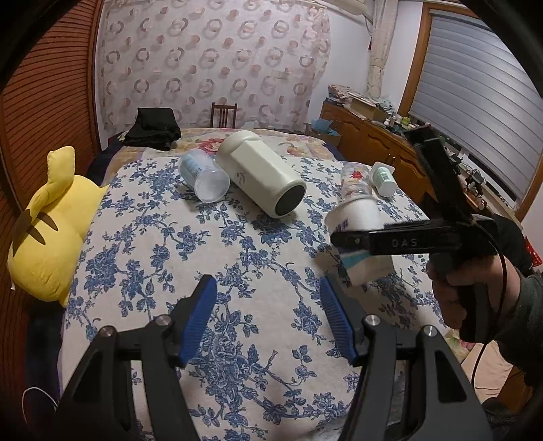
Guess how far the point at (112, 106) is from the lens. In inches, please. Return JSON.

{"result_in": 51.7}

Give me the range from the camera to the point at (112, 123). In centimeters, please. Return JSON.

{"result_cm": 142.2}

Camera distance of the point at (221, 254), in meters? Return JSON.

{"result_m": 0.235}

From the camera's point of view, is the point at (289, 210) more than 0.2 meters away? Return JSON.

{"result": true}

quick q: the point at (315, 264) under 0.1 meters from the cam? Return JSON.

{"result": false}

